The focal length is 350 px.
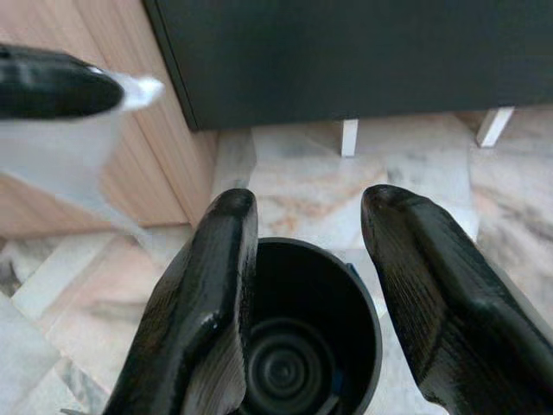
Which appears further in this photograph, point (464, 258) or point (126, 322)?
point (126, 322)

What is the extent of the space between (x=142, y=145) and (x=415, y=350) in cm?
61.3

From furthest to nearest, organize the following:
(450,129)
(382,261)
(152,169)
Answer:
(450,129)
(152,169)
(382,261)

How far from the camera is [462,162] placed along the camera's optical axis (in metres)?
0.960

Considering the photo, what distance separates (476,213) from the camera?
870 millimetres

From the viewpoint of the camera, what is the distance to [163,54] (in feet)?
2.119

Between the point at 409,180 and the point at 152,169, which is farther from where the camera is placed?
the point at 409,180

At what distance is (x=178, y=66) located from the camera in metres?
0.666

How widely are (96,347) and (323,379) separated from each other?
0.492 meters

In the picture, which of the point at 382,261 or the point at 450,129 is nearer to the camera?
the point at 382,261

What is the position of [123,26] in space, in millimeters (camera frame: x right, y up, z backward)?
(-224, 258, -515)

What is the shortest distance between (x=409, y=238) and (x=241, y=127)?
0.765m

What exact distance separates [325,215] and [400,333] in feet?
2.720

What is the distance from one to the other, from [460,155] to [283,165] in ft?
1.616

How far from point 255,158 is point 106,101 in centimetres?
86.2

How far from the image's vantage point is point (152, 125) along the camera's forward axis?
59.7cm

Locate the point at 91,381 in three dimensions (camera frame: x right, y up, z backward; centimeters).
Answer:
(-37.9, -36.9, -72.2)

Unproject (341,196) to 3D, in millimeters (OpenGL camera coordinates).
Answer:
(175, 16, -931)

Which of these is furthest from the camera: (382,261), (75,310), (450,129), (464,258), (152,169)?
(450,129)

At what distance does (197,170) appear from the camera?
0.839 metres

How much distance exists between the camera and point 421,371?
68 millimetres

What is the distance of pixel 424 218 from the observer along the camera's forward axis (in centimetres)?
6.9

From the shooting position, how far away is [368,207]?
9.3 cm
